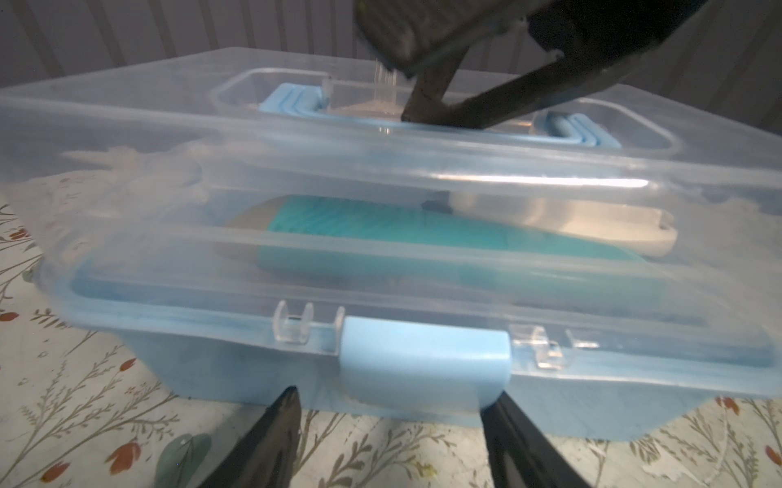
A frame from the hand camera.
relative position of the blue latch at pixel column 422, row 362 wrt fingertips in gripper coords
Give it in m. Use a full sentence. Getting the fingertips onto the blue latch at pixel column 422, row 362 requires moving 0.009 metres right, 0.025 metres up and 0.007 metres back.
